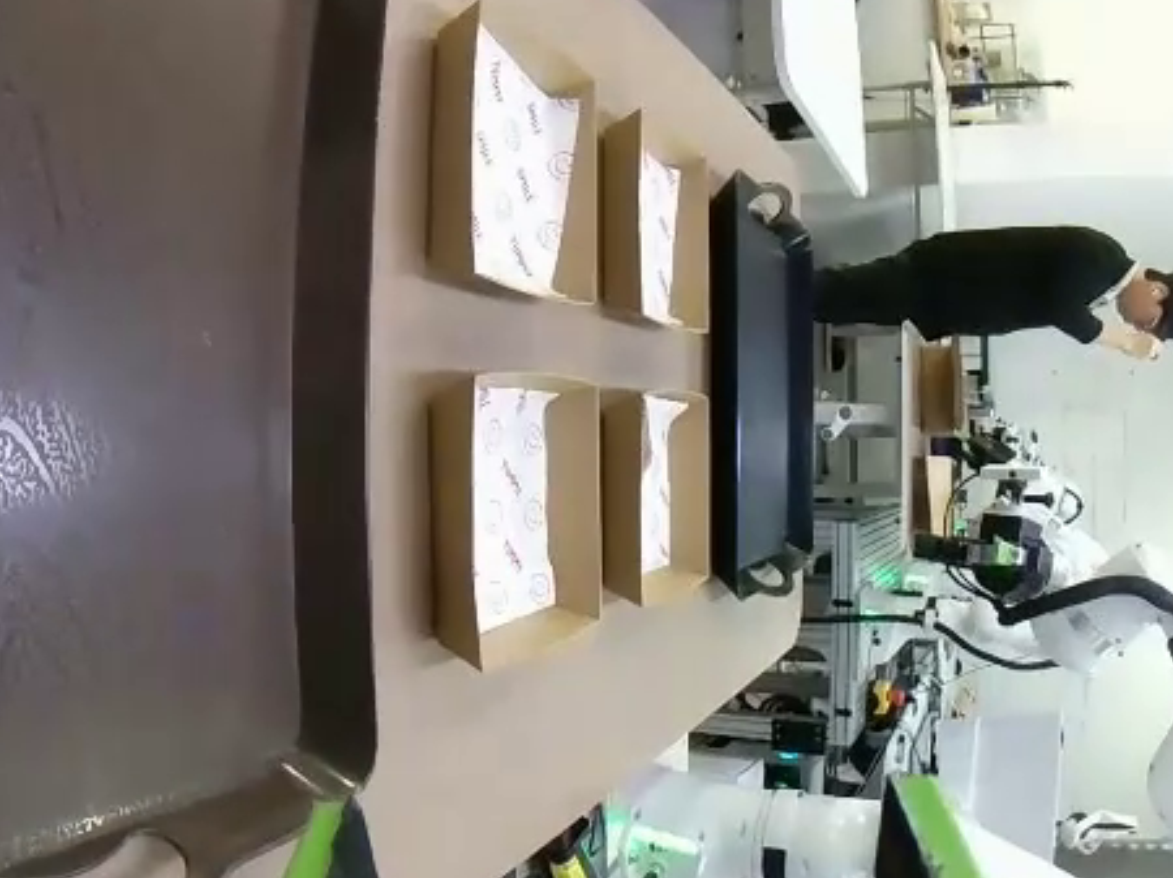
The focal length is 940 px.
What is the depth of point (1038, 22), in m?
3.57
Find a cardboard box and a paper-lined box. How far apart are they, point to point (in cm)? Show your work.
Cardboard box: pixel (629, 136), depth ≈ 60.4 cm
Paper-lined box: pixel (514, 436), depth ≈ 52.0 cm
Offset across the image ≈ 21.8 cm
Depth offset = 60.4 − 52.0 = 8.4 cm
Distance = √(offset across the image² + depth offset²) = √(21.8² + 8.4²) = 23.4 cm
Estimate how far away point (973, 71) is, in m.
3.72
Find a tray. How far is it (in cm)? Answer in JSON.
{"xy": [108, 58], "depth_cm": 26.2}
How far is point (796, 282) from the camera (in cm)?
102.3
